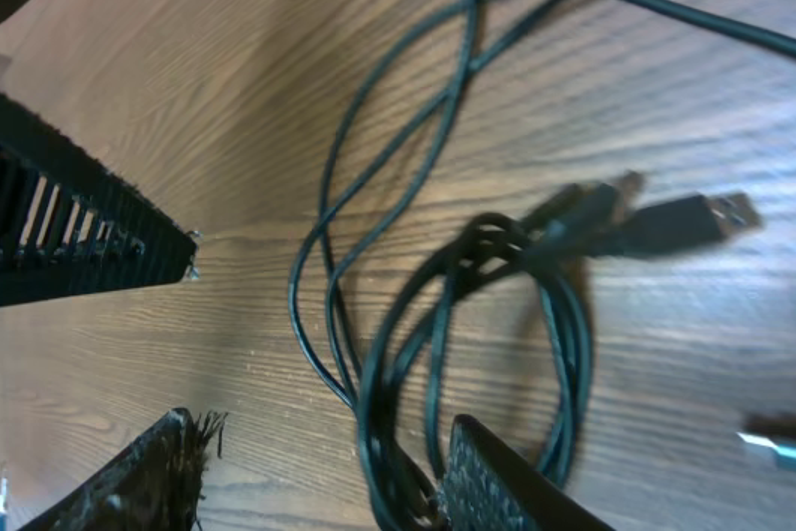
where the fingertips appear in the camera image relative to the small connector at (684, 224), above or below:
below
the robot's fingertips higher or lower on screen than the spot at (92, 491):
higher
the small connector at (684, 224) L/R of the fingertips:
right
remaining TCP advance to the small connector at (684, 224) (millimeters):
75
